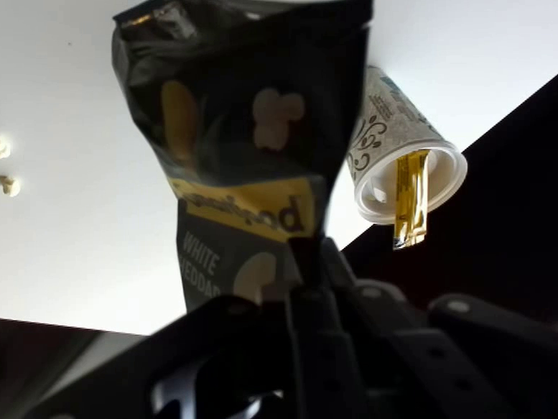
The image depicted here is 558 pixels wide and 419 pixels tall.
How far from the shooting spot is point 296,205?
14.2 cm

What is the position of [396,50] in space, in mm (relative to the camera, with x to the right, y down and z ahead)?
(103, -141, 486)

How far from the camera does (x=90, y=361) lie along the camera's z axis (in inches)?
55.17

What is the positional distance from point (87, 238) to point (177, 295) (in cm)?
18.0

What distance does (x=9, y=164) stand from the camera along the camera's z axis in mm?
463

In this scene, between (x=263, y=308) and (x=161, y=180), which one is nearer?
(x=263, y=308)

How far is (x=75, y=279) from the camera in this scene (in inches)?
24.91

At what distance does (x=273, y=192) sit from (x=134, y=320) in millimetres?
664

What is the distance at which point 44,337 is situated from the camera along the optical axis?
1642 mm

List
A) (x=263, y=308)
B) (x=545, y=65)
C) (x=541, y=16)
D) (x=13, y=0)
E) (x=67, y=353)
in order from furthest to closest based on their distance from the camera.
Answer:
(x=67, y=353), (x=545, y=65), (x=541, y=16), (x=13, y=0), (x=263, y=308)

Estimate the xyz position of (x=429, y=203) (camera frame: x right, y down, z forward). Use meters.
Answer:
(0.125, -0.005, 0.465)

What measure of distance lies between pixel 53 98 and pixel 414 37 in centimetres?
31.5

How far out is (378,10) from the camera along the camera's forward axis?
0.448 metres

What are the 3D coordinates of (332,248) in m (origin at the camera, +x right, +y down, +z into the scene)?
(0.016, 0.012, 0.160)

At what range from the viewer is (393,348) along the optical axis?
0.343ft

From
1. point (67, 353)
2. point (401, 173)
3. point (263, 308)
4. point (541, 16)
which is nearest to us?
point (263, 308)

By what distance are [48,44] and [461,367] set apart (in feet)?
1.268

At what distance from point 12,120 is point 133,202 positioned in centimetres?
15.7

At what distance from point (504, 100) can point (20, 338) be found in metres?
1.945

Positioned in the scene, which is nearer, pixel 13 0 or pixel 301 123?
pixel 301 123

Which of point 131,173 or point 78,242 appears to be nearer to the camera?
point 131,173

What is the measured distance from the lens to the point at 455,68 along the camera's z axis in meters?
0.522

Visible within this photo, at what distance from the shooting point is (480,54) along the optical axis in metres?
0.516
